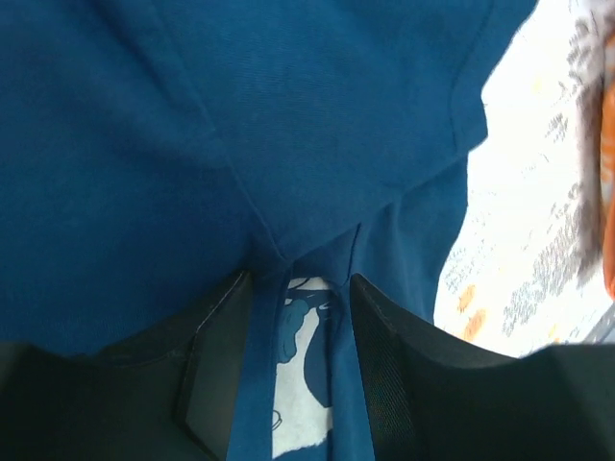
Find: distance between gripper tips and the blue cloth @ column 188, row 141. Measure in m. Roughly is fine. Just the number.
0.07

